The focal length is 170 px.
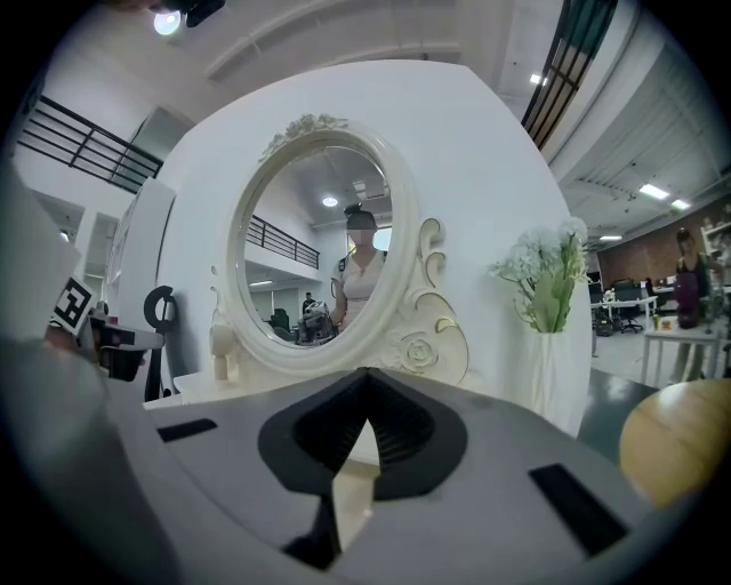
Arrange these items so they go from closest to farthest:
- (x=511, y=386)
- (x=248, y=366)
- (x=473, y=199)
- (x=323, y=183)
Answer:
(x=511, y=386), (x=473, y=199), (x=248, y=366), (x=323, y=183)

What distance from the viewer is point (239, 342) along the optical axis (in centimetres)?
36.1

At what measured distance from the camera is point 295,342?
1.245 ft

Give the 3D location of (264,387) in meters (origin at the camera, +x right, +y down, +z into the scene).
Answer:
(-0.250, 0.244, 0.349)

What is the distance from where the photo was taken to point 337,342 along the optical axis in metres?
0.30

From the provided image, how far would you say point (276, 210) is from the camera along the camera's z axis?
1.520 feet

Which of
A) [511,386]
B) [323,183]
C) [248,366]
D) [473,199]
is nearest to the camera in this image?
[511,386]

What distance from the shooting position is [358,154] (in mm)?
399

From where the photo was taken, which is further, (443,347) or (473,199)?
(473,199)

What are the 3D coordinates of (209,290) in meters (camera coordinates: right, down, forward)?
(-0.512, 0.010, 0.446)

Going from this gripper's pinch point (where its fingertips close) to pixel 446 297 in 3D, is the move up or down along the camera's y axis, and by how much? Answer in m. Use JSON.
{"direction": "up", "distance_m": 0.037}

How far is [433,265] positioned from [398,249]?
6.7cm

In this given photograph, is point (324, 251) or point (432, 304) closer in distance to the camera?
point (432, 304)

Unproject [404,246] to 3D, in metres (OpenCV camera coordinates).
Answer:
(0.066, -0.073, 0.291)

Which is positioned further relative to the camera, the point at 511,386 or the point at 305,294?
the point at 305,294

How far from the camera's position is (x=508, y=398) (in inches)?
9.87

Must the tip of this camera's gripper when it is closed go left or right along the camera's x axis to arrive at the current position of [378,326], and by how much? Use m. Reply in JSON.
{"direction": "right", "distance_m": 0.026}

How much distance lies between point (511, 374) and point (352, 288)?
1.214 ft

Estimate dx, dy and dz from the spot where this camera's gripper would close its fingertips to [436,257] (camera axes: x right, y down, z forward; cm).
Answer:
(12.5, -10.4, 17.2)

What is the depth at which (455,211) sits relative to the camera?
31.8cm

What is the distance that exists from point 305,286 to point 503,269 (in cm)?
40.0

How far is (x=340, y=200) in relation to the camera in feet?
1.35

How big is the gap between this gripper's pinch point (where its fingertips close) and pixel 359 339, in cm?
18.9

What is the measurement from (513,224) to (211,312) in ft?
2.74

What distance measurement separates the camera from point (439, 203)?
0.33m

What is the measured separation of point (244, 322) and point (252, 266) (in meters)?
0.17
